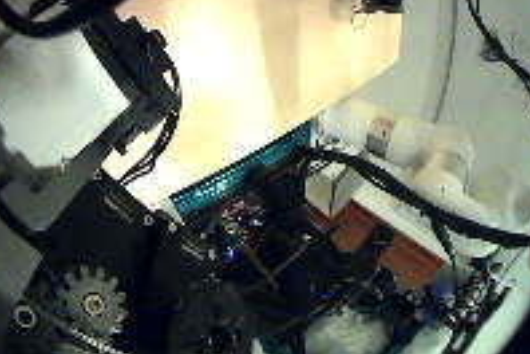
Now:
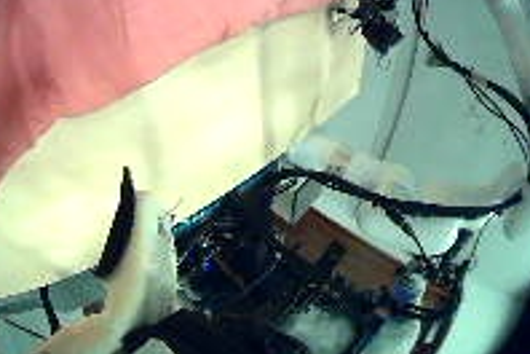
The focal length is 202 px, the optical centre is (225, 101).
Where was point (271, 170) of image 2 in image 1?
[302, 142]
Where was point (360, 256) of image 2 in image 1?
[401, 253]
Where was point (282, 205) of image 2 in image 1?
[320, 195]
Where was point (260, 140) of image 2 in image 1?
[283, 93]
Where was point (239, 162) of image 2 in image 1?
[257, 117]
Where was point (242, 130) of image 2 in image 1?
[256, 73]
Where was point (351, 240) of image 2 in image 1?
[393, 235]
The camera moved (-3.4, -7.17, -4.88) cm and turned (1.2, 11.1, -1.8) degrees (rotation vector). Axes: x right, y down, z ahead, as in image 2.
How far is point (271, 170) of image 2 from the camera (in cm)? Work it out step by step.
In image 1: (302, 142)
Lens distortion: small
Corrected for the turn = (302, 142) rotated by (-1.2, -11.1, 1.8) degrees = (259, 146)
Disparity in y = 146 - 170 = -24 px
Pixels from centre = 146 - 101 = 45 px
Depth = (focal length * move down - pixels from centre * move ahead) / disparity = (202 * (-7.17) - 45 * (-4.88)) / (-24) = (-1448.34 - (-219.6)) / (-24) = -1228.74 / (-24) = 51.2 cm
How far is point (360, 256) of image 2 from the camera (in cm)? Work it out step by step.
In image 1: (401, 253)
Lens distortion: too large to triangulate
Depth ≈ 105.6 cm
